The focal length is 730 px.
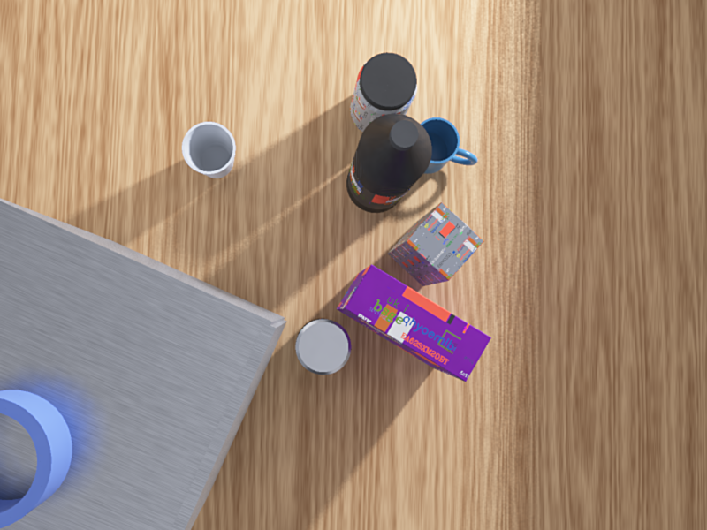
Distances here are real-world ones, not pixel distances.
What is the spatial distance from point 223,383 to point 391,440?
1.752ft

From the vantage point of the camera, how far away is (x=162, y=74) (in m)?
1.087

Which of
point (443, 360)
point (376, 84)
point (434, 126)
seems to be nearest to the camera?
point (443, 360)

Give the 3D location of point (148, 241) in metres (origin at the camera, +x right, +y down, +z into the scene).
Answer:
(-0.300, -0.034, 1.070)

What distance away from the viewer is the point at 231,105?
109.2 cm

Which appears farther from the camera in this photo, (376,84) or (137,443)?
(376,84)

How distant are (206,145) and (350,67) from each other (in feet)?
0.814

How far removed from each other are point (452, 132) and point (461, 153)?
3.4 centimetres

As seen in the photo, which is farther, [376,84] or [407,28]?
[407,28]

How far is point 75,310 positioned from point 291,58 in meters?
0.634

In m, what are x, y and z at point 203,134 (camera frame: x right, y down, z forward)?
(-0.211, -0.184, 1.029)

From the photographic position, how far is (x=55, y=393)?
58.4 cm

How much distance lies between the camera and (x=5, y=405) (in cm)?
53.5

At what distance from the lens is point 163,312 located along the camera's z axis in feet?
1.951

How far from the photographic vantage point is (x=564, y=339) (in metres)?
1.105

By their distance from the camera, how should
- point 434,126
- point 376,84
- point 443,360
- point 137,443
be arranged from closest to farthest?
point 137,443, point 443,360, point 376,84, point 434,126

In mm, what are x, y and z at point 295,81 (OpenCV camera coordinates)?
(-87, -276, 1101)

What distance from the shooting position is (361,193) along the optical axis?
3.243 feet

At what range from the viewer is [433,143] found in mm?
1106

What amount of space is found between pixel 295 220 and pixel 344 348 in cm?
22.5

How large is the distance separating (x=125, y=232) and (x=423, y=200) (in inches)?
17.50

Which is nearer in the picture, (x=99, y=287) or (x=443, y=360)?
(x=99, y=287)

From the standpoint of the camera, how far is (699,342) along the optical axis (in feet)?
3.674
